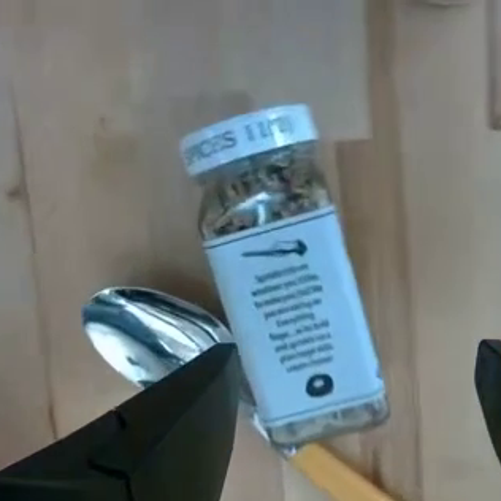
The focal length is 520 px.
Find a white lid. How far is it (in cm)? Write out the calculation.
Location: (251, 140)
Opposite edges: (181, 156), (310, 117)
Span in pixels = √((310 - 181)² + (156 - 117)²) = 135 px
Real span ≈ 4.1 cm
Depth = focal length · real span / span in pixels = 520 · 4.1 / 135 = 15.8 cm
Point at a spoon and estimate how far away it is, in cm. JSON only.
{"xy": [149, 336], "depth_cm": 18.7}
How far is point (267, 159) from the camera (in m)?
0.15
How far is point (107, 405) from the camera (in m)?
0.21
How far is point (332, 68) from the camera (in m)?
0.19
